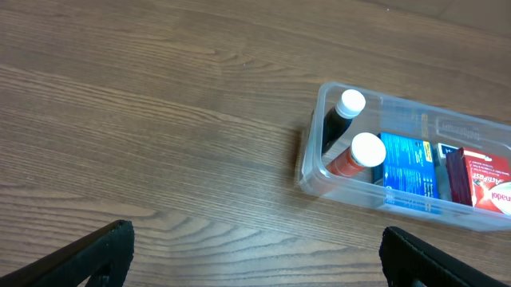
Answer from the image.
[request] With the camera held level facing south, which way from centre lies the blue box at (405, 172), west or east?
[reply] West
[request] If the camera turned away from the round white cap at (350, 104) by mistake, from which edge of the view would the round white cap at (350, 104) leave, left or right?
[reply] Right
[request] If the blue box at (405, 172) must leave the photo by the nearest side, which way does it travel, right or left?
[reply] Right
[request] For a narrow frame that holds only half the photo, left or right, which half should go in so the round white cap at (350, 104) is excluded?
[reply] Left
